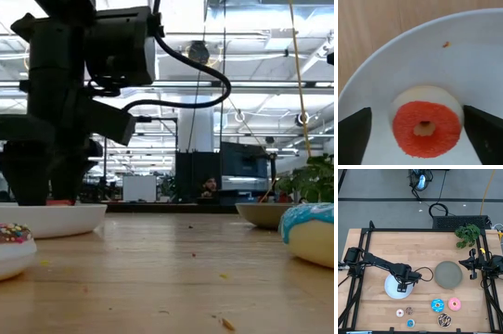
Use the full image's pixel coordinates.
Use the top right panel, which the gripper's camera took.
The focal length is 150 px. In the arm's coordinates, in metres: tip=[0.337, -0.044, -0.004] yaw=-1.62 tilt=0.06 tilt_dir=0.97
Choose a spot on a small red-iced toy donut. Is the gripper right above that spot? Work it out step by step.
Small red-iced toy donut: at (426, 128)
Where the gripper would land: (416, 109)
Offset right in the picture ≈ 0.006 m
Offset up in the picture ≈ -0.005 m
Picture right, in the arm's axes = (cos(yaw), sin(yaw)) = (cos(-1.62), sin(-1.62)) = (-0.049, -0.999)
Picture up, in the arm's axes = (-sin(yaw), cos(yaw)) = (0.999, -0.049)
Move = offset right * picture right + offset up * picture up = 0.006 * (-0.049, -0.999) + (-0.005) * (0.999, -0.049) = (-0.005, -0.006) m
Goal = tip + move = (0.337, -0.044) + (-0.005, -0.006) = (0.332, -0.050) m
Distance to move = sqrt((-0.005)^2 + (-0.006)^2) = 0.008 m
Lined up (within 0.02 m)? 0.008 < 0.02, so yes
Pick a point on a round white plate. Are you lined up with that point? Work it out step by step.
Round white plate: at (493, 55)
Where the gripper would land: (416, 109)
Offset right in the picture ≈ 0.047 m
Offset up in the picture ≈ 0.040 m
Picture right, in the arm's axes = (cos(yaw), sin(yaw)) = (cos(-1.62), sin(-1.62)) = (-0.049, -0.999)
Picture up, in the arm's axes = (-sin(yaw), cos(yaw)) = (0.999, -0.049)
Move = offset right * picture right + offset up * picture up = 0.047 * (-0.049, -0.999) + 0.040 * (0.999, -0.049) = (0.038, -0.049) m
Goal = tip + move = (0.337, -0.044) + (0.038, -0.049) = (0.375, -0.093) m
Distance to move = sqrt(0.038^2 + (-0.049)^2) = 0.062 m
Lined up (within 0.02 m)? 0.062 >= 0.02, so no
